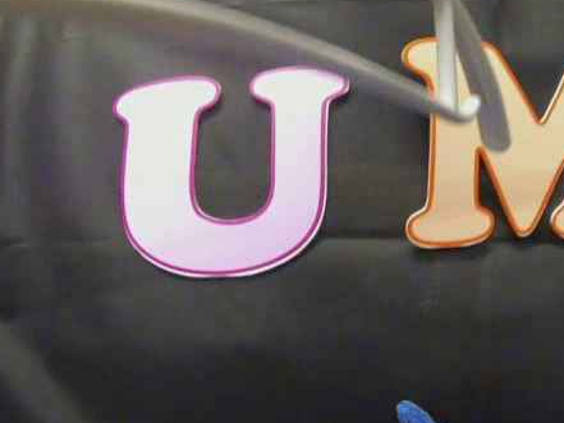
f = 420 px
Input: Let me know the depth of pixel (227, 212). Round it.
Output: 0.46m
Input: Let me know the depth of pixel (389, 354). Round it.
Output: 0.43m
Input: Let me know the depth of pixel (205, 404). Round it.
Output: 0.45m
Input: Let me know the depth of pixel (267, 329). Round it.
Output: 0.44m
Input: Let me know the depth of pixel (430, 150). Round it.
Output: 0.43m
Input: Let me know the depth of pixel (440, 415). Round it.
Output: 0.43m
